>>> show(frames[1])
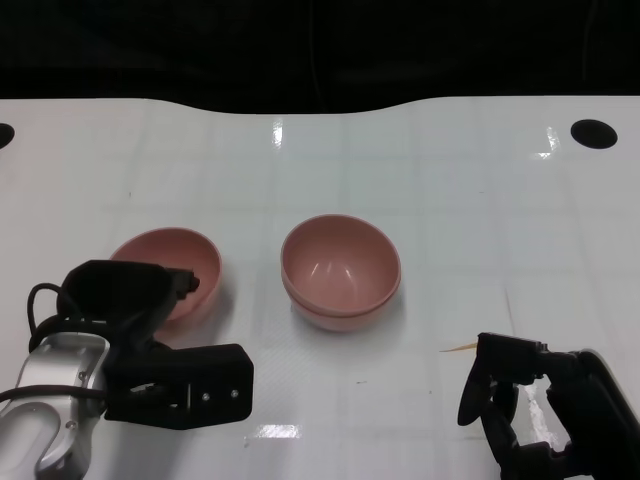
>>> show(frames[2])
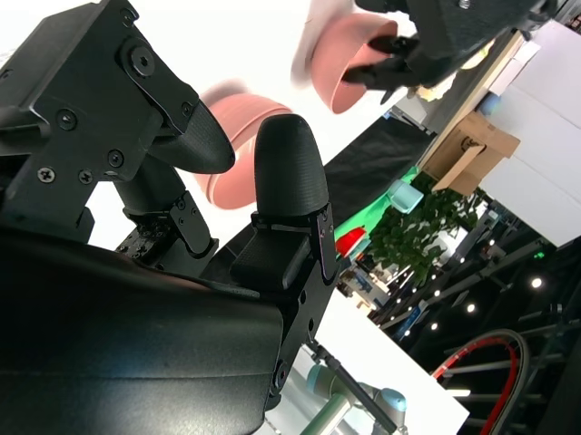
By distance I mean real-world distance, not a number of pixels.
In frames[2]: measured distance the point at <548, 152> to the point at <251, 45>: 2.20 metres.
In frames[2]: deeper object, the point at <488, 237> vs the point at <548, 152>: The point at <488, 237>.
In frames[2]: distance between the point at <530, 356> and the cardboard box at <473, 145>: 2.31 metres.
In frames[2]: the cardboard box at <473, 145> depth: 1.91 metres.
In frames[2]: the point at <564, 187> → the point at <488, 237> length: 3.14 metres.
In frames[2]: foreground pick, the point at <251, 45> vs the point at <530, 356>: The point at <251, 45>.
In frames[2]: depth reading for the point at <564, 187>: 2.02 metres.
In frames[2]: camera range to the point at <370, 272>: 4.97 metres.
